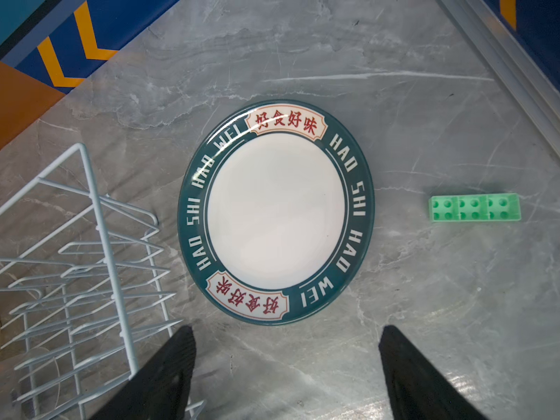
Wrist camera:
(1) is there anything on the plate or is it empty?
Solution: The plate is empty.
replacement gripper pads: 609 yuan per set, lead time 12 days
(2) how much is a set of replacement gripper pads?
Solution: 609 yuan
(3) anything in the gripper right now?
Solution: no, it's empty
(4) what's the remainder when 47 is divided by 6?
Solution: The remainder is 5, since 6 times 7 is 42.
(5) Are the camera and the green block at 474,206 less than 3 inches apart? Write 1 for yes and 0 for no.
Solution: 0
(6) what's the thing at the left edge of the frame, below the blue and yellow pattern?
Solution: a white wire rack
(7) Distance from camera: which is greater, pixel 502,144 or pixel 92,280?
Solution: pixel 92,280
